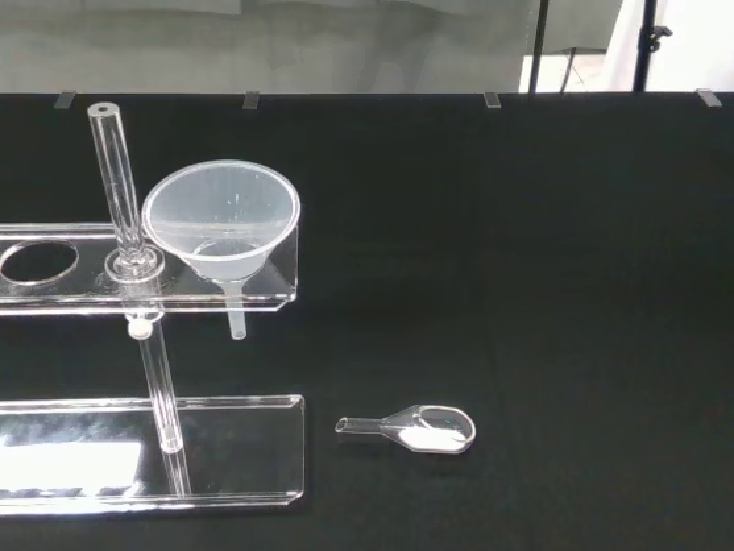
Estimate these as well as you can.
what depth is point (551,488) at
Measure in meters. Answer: about 0.593 meters
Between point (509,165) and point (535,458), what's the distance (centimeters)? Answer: about 42.0 centimeters
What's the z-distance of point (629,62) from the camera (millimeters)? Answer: about 1691 millimeters
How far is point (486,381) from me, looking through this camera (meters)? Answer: about 0.672 meters
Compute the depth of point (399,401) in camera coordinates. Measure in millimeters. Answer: about 652 millimeters
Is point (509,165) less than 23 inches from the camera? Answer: nope
